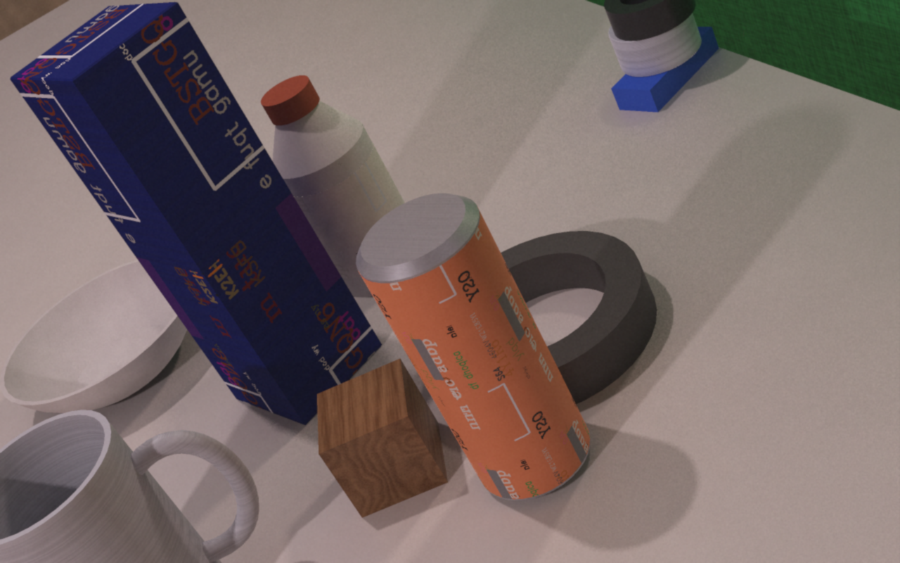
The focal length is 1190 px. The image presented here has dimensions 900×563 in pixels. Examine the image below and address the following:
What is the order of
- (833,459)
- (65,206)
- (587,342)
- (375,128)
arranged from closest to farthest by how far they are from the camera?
(833,459) < (587,342) < (375,128) < (65,206)

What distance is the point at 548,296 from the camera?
2.055 ft

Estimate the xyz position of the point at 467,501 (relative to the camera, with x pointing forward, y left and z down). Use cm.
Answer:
(53.0, -0.8, 9.8)

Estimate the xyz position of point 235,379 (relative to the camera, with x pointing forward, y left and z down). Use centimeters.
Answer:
(65.0, 11.7, 5.4)

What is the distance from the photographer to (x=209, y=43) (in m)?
1.22

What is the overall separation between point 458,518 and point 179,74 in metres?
0.24

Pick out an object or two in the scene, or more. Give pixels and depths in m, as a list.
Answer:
- bottle (330, 172): 0.654 m
- mug (109, 497): 0.481 m

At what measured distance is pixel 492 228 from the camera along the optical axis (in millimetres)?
704

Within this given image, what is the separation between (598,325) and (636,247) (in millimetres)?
92

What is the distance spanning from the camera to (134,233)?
1.952 ft

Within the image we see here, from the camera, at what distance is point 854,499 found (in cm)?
44.4

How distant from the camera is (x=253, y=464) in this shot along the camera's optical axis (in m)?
0.62

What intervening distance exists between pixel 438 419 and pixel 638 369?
0.10m

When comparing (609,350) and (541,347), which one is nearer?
(541,347)

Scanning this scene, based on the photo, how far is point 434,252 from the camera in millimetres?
443

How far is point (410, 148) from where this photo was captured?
2.732 feet

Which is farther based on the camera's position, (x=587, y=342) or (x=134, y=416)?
(x=134, y=416)

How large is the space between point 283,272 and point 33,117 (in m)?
0.78
